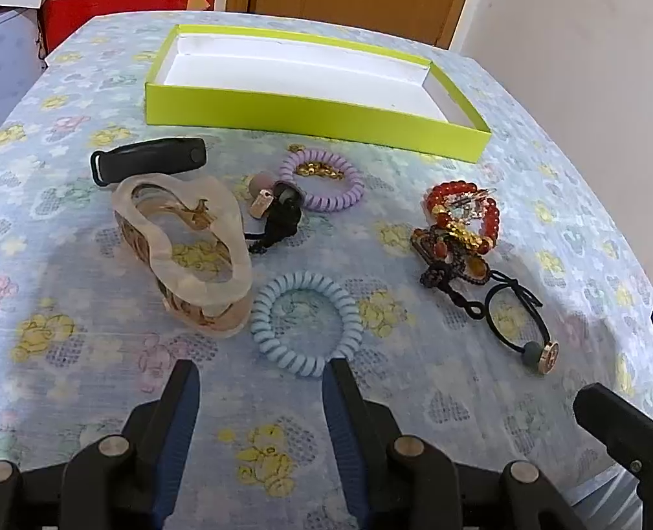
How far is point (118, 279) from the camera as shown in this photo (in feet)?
0.568

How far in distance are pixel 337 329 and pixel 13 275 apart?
167 millimetres

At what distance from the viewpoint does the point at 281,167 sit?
243 mm

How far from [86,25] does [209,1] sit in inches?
18.86

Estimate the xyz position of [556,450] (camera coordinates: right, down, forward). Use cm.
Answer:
(12.8, 9.6, 17.2)

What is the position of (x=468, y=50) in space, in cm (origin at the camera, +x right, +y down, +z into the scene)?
(62.0, -86.7, 139.8)

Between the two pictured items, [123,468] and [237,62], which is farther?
[237,62]

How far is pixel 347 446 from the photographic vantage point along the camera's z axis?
87 mm

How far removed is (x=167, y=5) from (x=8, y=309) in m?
0.844

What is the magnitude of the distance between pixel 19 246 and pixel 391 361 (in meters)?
0.203

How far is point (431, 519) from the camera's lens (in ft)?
0.191

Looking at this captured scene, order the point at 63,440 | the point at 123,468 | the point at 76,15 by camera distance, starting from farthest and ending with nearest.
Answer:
the point at 76,15 → the point at 63,440 → the point at 123,468

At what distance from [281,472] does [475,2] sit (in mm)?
1697

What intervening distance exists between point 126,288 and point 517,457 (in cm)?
20.9

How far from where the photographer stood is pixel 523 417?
0.181 meters

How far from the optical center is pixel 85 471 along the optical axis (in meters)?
0.059

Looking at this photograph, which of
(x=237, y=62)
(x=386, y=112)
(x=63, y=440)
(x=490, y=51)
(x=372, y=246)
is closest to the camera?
(x=63, y=440)

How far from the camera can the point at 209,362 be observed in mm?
161

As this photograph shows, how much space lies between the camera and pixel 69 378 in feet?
0.446

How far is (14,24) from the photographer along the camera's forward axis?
1.540 feet

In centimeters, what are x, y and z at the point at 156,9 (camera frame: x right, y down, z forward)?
(-35.2, -57.5, 69.2)

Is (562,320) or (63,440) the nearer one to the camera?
(63,440)
